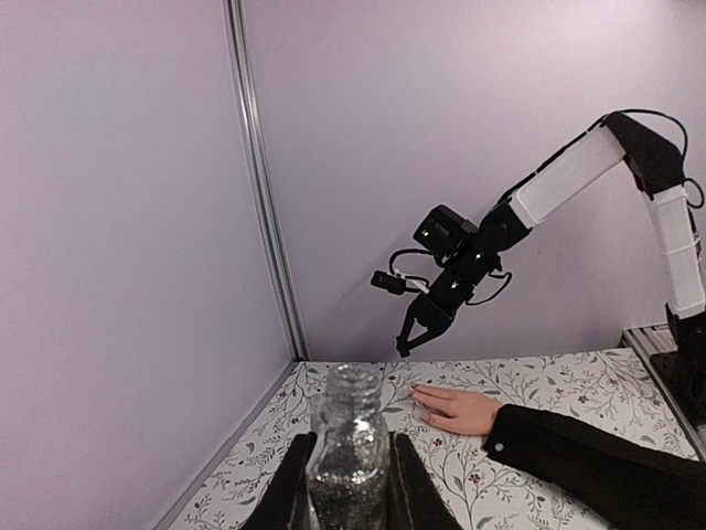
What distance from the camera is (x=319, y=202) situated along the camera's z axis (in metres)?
0.75

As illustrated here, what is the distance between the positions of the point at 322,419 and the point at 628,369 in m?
0.69

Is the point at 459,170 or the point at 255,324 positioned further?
the point at 255,324

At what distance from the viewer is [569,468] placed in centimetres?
35.3

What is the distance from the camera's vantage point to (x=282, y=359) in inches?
31.88

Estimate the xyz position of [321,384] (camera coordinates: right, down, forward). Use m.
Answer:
(-0.055, 0.243, 0.704)

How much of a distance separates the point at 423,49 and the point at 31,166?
63.9 cm

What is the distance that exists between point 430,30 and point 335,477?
0.71m

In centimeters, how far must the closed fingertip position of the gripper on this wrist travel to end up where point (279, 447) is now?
52.3

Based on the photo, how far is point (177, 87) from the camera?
21.07 inches

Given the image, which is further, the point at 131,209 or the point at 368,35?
the point at 368,35

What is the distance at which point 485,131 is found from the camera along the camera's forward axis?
0.62 m

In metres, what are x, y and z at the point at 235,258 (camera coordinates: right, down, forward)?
(-0.213, -0.002, 0.681)

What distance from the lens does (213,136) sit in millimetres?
631

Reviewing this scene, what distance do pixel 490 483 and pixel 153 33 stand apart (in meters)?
0.82

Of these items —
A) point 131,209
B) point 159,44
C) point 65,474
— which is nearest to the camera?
point 65,474

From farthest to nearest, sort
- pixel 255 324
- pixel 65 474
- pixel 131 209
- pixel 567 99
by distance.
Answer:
pixel 255 324
pixel 567 99
pixel 131 209
pixel 65 474

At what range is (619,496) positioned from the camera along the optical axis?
0.29 m

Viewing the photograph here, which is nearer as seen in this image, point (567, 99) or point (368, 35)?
point (567, 99)

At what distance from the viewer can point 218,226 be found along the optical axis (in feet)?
2.09

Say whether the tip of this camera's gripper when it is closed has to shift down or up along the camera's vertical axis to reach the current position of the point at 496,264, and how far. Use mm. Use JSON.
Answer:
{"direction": "up", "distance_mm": 45}

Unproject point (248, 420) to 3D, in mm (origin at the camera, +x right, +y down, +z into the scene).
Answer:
(-183, 290, 623)

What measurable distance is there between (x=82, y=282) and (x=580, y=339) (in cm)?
87.6

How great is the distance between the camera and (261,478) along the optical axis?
476mm

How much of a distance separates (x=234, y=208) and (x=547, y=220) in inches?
23.31

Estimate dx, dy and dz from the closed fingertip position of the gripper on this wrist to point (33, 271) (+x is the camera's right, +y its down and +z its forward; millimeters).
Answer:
(-341, -40, 212)

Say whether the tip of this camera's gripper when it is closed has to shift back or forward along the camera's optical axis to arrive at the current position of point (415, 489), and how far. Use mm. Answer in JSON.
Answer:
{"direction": "back", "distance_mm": 30}
